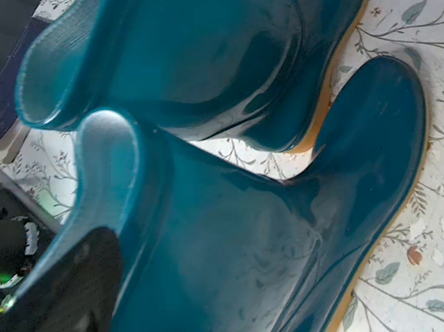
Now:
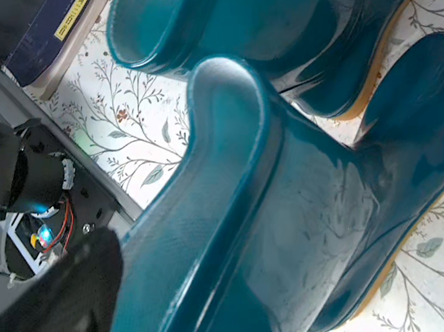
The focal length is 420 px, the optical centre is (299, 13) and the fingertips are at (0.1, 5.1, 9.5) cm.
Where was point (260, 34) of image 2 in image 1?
[183, 78]
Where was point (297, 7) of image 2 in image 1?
[225, 48]
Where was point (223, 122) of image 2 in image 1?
[121, 171]
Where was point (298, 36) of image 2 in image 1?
[233, 75]
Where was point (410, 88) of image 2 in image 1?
[353, 114]
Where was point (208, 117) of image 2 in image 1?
[102, 169]
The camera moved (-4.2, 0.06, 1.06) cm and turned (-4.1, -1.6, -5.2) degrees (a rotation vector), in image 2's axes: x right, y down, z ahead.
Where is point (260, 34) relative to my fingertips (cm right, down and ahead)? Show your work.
Same point in image 1: (183, 78)
Lens distortion: small
Without the rotation = (183, 78) rotated by (4.1, 1.6, 5.2) degrees = (192, 37)
Shift in x = 192 - 260 = -68 px
Pixels from centre = 192 - 299 = -107 px
Depth = (focal length * move right - pixels from centre * move ahead) / shift = (420 * (-4.2) - (-107) * 1.06) / (-68) = (-1764 - (-113.42)) / (-68) = -1650.58 / (-68) = 24.3 cm
Right of the camera = (x - centre x) * depth / focal length = (260 - 299) * 24.3 / 420 = -2.3 cm
Down from the camera = (y - centre y) * depth / focal length = (34 - 13) * 24.3 / 420 = 1.2 cm
Offset = (right, down, depth) - fingertips = (-2.3, 1.2, 24.3) - (0.1, 5.1, 9.5) = (-2.4, -3.9, 14.8) cm
Would closing now pinch that exact spot? no
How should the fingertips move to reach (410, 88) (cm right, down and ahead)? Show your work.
Same point in image 1: (353, 114)
Lens distortion: small
Without the rotation = (353, 114) rotated by (4.1, 1.6, 5.2) degrees = (356, 88)
Shift in x = 356 - 410 = -54 px
Pixels from centre = 356 - 299 = 57 px
Depth = (focal length * move right - pixels from centre * move ahead) / shift = (420 * (-4.2) - 57 * 1.06) / (-54) = (-1764 - 60.42) / (-54) = -1824.42 / (-54) = 33.8 cm
Right of the camera ~ 8.9 cm
Down from the camera ~ 5.6 cm
Offset = (right, down, depth) - fingertips = (8.9, 5.6, 33.8) - (0.1, 5.1, 9.5) = (8.8, 0.5, 24.3) cm
Would closing now pinch that exact spot? no
